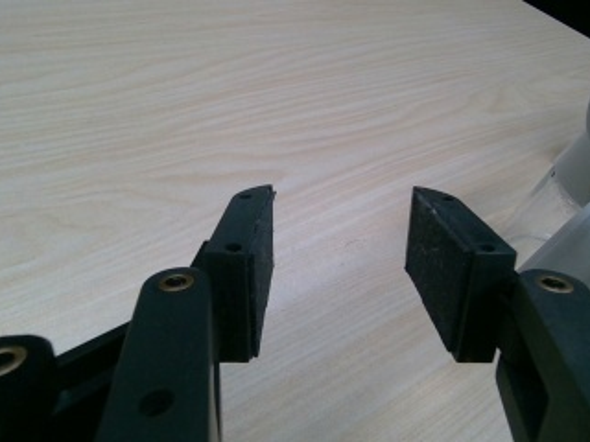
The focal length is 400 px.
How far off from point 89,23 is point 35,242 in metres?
0.205

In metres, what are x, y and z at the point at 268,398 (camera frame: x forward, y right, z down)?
(0.150, -0.010, 0.067)

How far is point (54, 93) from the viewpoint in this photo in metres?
0.243

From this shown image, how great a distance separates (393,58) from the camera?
1.167 feet

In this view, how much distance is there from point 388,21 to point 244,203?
0.390 metres

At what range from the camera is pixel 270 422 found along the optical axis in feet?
0.475

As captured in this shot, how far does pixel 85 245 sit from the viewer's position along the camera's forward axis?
7.06 inches

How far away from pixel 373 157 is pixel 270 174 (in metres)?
0.071

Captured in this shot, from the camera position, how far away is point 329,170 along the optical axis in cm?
24.0

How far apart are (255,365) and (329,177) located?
0.391ft

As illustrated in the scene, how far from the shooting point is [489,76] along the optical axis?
367mm

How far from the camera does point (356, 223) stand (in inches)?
8.47

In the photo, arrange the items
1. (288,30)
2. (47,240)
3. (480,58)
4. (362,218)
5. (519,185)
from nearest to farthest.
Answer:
1. (47,240)
2. (362,218)
3. (519,185)
4. (288,30)
5. (480,58)

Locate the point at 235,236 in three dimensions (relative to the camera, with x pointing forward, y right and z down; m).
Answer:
(0.085, -0.013, 0.003)

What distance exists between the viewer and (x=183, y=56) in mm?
295

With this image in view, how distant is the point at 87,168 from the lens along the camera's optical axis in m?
0.208

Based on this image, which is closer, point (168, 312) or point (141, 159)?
point (168, 312)

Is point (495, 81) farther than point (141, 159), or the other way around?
point (495, 81)

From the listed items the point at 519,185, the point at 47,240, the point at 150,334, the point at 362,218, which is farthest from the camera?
the point at 519,185

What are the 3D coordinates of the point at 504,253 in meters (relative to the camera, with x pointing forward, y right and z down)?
(0.076, 0.041, 0.006)

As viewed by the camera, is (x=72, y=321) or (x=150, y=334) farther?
(x=72, y=321)

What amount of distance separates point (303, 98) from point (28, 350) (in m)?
0.253

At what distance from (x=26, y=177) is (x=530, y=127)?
1.142 ft
